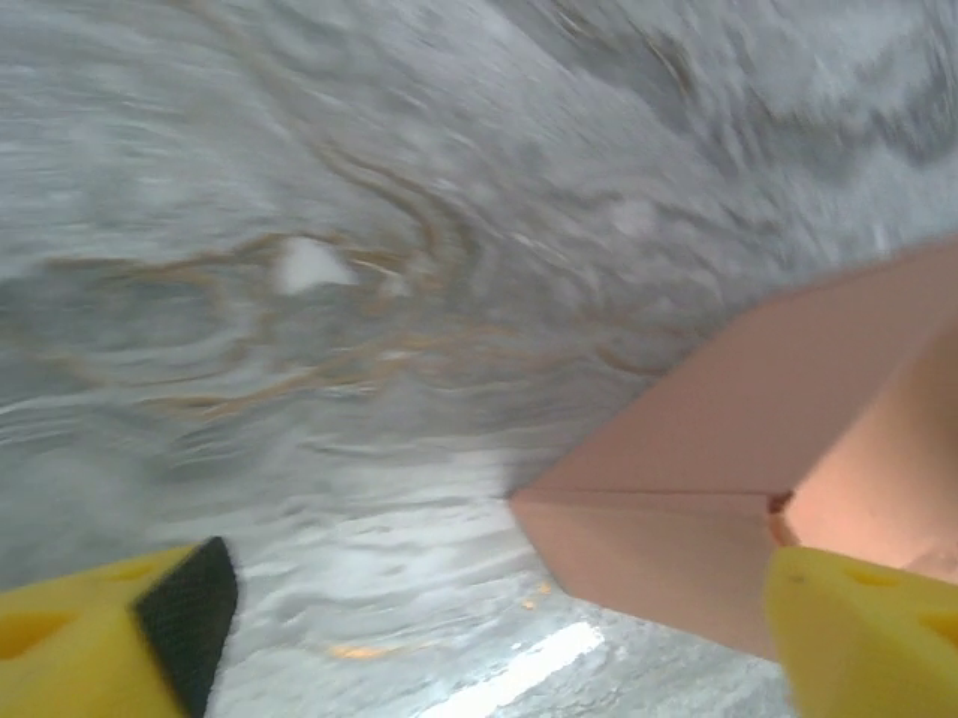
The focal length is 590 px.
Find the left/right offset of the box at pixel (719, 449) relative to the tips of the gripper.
Right 5 cm.
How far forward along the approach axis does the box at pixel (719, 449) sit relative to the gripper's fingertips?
5 cm.
